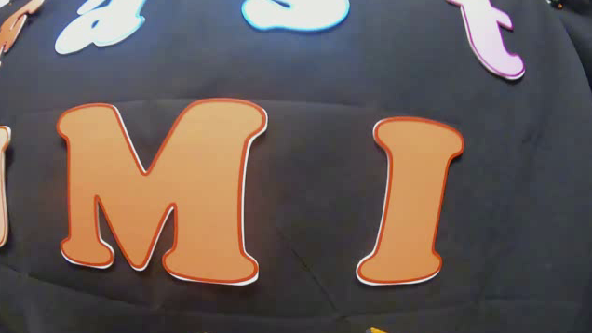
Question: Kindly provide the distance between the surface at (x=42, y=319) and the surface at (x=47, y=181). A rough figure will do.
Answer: 38 cm

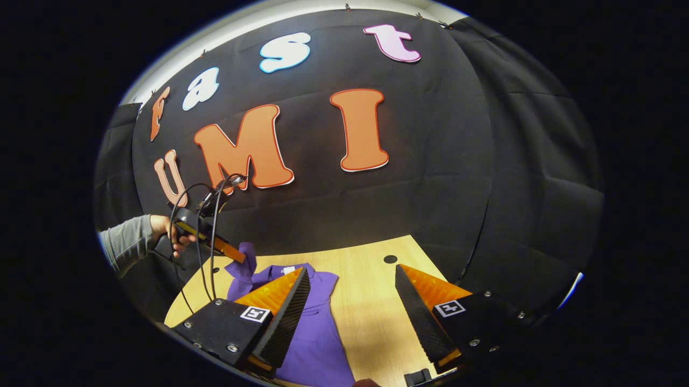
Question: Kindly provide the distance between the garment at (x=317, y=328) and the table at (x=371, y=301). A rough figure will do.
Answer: 18 cm

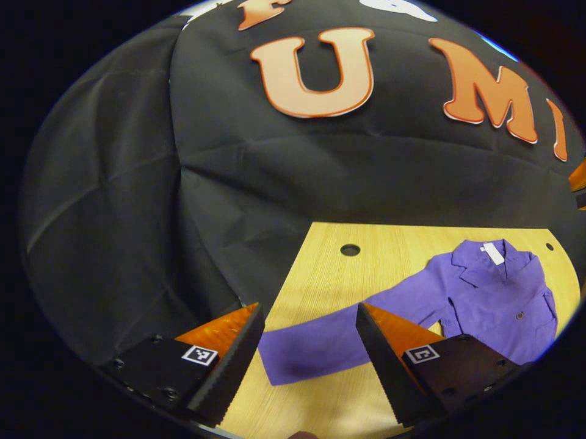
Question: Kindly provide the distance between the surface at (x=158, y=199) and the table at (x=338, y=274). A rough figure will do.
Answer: 63 cm

